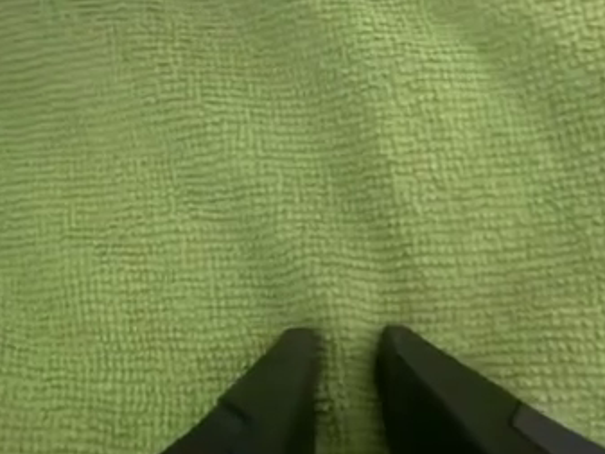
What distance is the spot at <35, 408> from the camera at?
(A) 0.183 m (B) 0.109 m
B
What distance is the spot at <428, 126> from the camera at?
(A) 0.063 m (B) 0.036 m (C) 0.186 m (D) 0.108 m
D
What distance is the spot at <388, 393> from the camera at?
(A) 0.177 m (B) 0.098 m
B
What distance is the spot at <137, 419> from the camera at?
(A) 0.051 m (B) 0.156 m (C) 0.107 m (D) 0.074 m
C
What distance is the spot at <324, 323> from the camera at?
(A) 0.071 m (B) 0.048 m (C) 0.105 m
C
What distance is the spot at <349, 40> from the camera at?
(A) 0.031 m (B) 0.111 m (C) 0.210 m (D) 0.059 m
B
